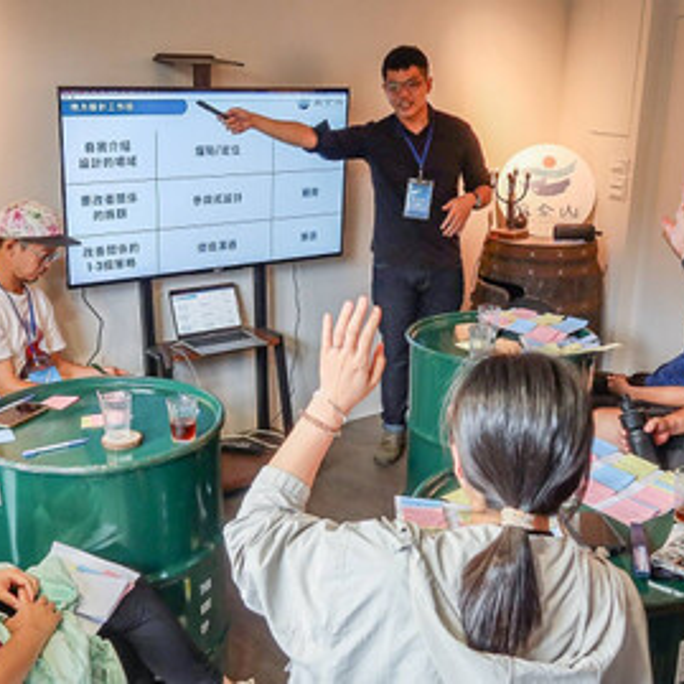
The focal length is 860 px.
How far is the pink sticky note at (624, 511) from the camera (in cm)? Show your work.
Edges: (604, 503), (657, 514)
Actual size parallel to the image plane ≈ 11.1 cm
Apparent size = √((657 - 604)² + (514 - 503)²) = 54 px
Distance from the camera = focal length × actual size / apparent size = 860 × 11.1 / 54 = 176.8 cm
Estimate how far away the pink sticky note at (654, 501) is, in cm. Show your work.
Edges: (633, 498), (674, 498)
Actual size parallel to the image plane ≈ 8.7 cm
Apparent size = 674 - 633 = 41 px
Distance from the camera = focal length × actual size / apparent size = 860 × 8.7 / 41 = 182.5 cm
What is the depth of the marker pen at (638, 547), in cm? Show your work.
Edges: (637, 523), (642, 579)
Actual size parallel to the image plane ≈ 10.1 cm
Apparent size = √((642 - 637)² + (579 - 523)²) = 56 px
Distance from the camera = focal length × actual size / apparent size = 860 × 10.1 / 56 = 155.1 cm
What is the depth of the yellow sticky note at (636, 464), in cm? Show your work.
Edges: (616, 455), (653, 472)
Actual size parallel to the image plane ≈ 9.4 cm
Apparent size = √((653 - 616)² + (472 - 455)²) = 41 px
Distance from the camera = focal length × actual size / apparent size = 860 × 9.4 / 41 = 197.2 cm
